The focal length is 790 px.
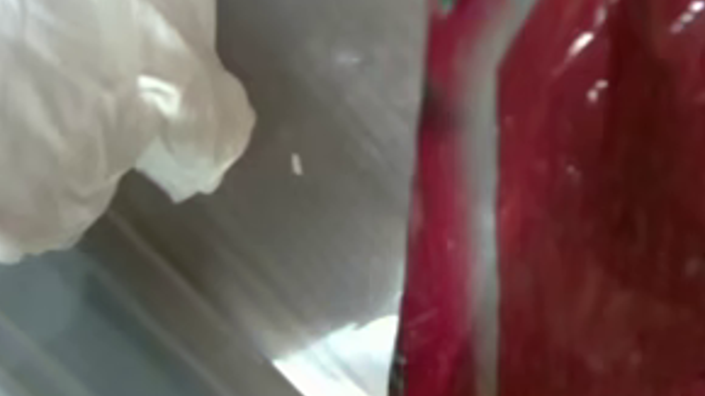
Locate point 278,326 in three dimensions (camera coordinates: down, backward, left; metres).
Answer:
(0.040, -0.248, 0.022)

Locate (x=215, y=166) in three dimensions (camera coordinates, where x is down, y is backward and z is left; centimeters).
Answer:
(-0.8, -21.9, 3.6)

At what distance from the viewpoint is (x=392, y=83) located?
240 mm

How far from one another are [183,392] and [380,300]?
0.219 feet

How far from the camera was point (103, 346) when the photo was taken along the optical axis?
0.247 meters

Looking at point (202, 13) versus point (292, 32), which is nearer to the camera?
point (202, 13)

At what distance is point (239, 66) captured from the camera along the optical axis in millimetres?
240

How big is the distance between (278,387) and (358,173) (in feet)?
0.235

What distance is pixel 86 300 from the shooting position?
0.806ft

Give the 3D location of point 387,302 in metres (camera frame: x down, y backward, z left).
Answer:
(0.033, -0.247, -0.012)

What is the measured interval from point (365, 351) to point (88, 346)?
0.083m

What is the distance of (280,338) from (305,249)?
0.096ft

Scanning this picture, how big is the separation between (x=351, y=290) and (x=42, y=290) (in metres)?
0.091

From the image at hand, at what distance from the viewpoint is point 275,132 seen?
242 millimetres

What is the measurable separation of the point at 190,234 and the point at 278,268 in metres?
0.028

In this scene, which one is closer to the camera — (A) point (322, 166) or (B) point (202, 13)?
(B) point (202, 13)

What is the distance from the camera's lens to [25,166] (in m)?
0.182

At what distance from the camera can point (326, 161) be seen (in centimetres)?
24.3

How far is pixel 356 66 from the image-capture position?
24.0 cm

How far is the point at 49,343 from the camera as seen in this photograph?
0.247m
